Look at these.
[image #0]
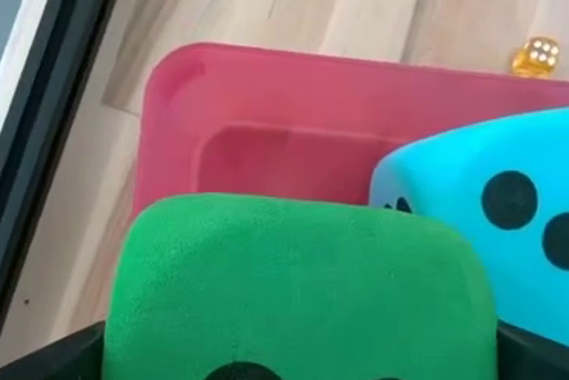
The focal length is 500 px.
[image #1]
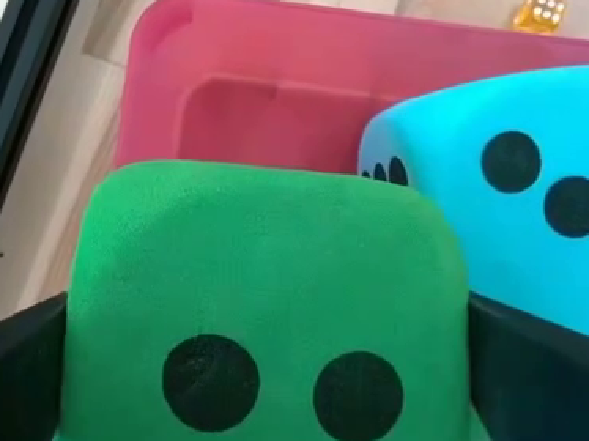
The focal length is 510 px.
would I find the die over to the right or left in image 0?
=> right
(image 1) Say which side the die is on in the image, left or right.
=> right
